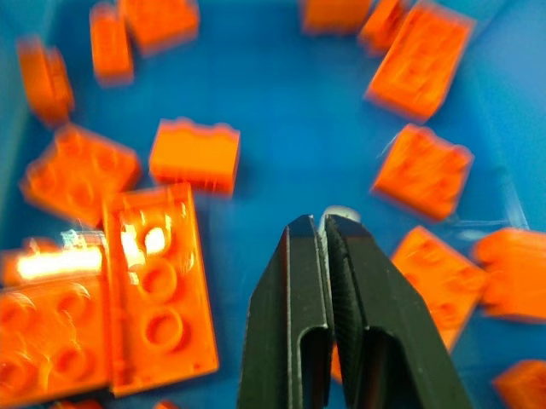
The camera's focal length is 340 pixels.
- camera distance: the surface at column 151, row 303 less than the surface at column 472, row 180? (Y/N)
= Y
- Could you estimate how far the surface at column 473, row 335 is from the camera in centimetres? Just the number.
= 11.8
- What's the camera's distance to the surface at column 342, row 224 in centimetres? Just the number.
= 8.5
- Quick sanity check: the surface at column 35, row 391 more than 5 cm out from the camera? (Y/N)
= Y
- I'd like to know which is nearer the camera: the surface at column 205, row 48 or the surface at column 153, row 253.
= surface at column 153, row 253
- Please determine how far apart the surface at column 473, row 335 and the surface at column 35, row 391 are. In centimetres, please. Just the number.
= 13.8
